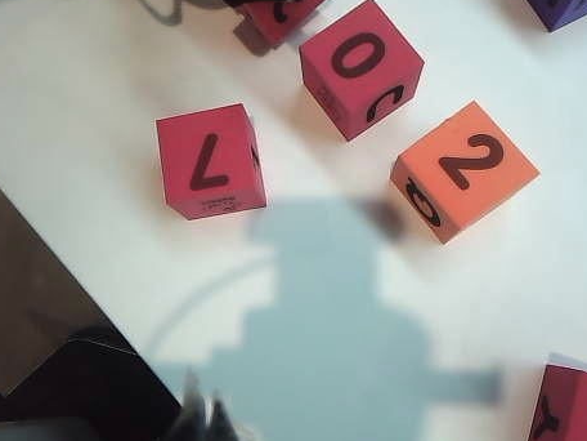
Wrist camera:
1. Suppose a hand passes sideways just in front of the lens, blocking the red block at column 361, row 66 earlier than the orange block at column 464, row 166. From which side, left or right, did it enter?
left
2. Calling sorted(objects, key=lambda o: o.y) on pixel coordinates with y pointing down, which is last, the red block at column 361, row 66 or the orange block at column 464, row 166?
the orange block
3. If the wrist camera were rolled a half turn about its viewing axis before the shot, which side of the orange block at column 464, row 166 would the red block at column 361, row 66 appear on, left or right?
right
